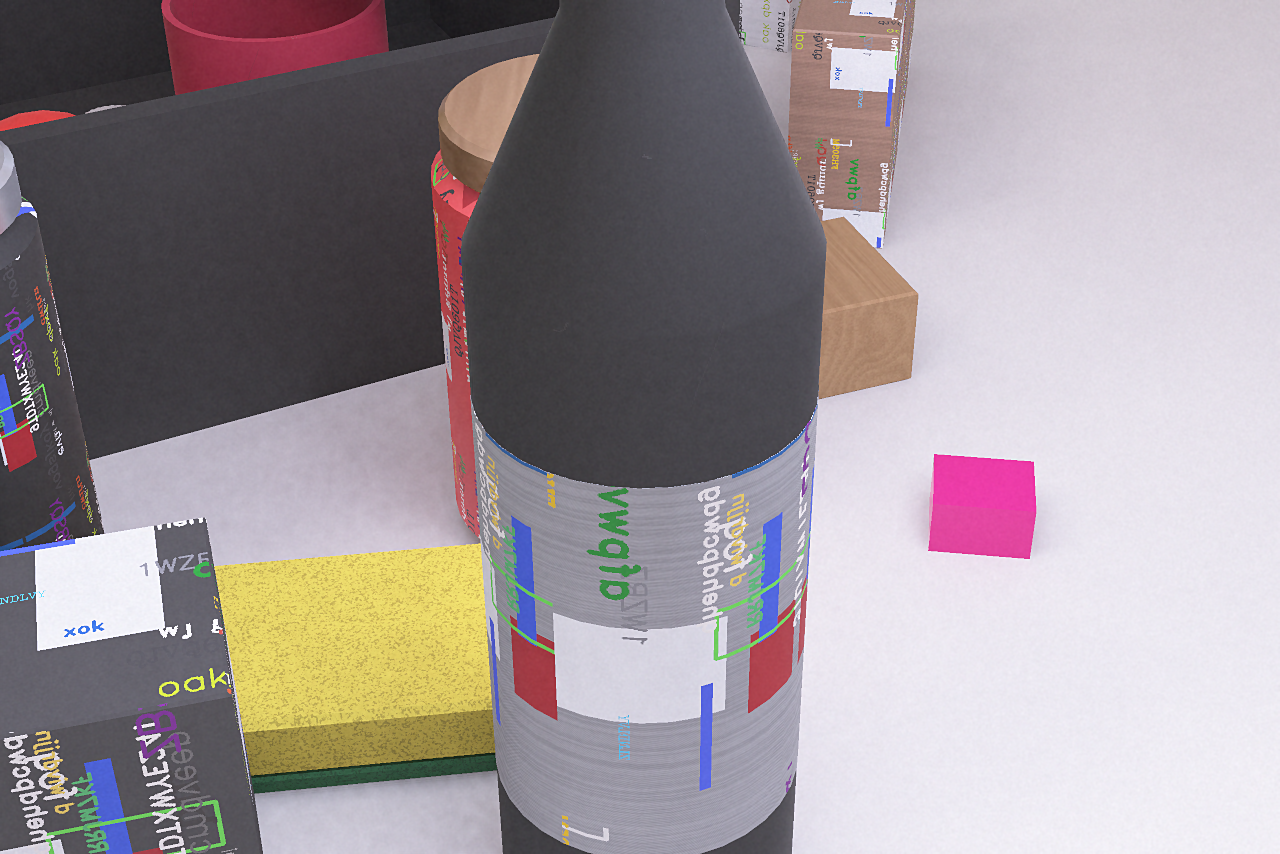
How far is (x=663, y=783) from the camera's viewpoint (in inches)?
17.14

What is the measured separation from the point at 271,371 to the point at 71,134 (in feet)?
0.38

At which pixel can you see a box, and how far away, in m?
(849, 105), 0.730 m

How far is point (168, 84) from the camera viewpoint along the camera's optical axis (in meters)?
0.89

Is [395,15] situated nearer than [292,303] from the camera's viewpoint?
No

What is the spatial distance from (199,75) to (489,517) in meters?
0.34

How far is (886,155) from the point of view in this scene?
2.426 feet

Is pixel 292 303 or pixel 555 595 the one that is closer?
pixel 555 595

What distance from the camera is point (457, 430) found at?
59.1cm

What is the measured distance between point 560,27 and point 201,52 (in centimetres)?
35.9

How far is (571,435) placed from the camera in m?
0.38

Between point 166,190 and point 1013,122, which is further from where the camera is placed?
point 1013,122

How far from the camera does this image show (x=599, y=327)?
1.201 ft

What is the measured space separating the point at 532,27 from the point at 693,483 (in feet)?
1.00

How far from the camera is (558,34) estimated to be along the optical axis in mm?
364

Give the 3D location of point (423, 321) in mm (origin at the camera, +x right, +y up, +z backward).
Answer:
(-78, 38, -684)

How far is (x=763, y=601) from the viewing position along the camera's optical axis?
417 mm

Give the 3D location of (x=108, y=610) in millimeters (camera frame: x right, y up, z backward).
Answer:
(-121, -42, -435)
